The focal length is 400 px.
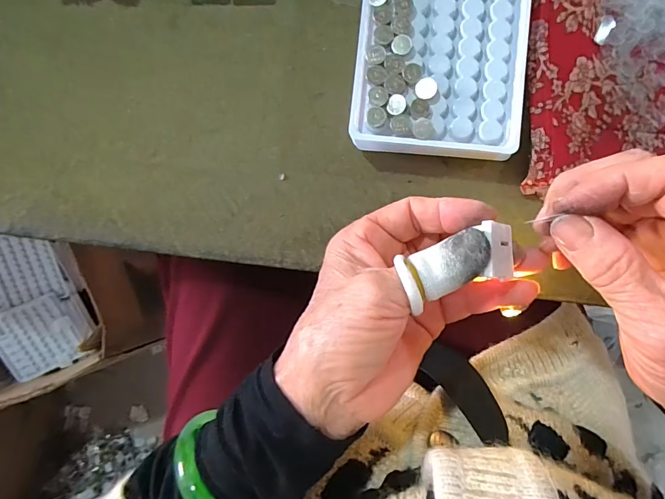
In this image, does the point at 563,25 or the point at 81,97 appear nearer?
the point at 563,25

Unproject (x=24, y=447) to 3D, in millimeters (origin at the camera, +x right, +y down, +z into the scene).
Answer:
(-616, 397, 874)

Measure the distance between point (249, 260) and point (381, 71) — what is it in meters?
0.136

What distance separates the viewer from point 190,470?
0.689 feet

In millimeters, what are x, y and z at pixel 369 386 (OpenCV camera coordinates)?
(17, 62, 184)

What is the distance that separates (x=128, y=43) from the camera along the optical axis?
10.42 inches

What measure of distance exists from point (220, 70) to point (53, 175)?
126 mm

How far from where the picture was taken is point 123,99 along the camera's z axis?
0.264 m

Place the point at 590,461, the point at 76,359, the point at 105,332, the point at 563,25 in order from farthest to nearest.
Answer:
1. the point at 76,359
2. the point at 105,332
3. the point at 590,461
4. the point at 563,25

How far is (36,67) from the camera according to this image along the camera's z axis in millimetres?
270

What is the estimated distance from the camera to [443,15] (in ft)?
0.726

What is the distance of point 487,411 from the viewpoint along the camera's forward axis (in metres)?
0.254

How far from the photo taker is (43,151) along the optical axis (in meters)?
0.269

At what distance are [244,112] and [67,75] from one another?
0.385 feet

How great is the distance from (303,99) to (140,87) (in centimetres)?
10.5

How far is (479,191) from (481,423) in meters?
0.144

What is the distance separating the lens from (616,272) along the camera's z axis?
149 millimetres

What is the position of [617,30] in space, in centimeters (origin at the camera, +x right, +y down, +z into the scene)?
(17.1, -13.2, 22.4)

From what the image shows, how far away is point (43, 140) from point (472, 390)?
32.2cm

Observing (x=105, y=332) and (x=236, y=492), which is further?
(x=105, y=332)

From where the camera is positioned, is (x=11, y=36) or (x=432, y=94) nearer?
(x=432, y=94)

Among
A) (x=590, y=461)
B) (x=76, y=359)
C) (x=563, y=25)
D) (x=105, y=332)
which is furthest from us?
(x=76, y=359)

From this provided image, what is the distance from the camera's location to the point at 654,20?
0.222m
